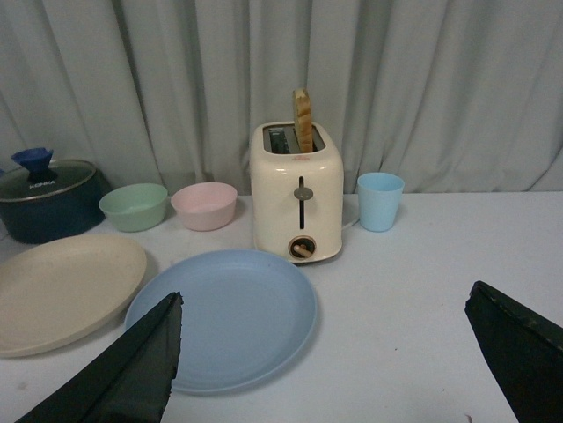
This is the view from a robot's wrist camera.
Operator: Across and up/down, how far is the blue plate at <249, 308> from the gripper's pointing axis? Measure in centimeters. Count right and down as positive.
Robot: [-5.0, 25.3]
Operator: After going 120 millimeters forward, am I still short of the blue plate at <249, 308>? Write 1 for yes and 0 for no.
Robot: 1
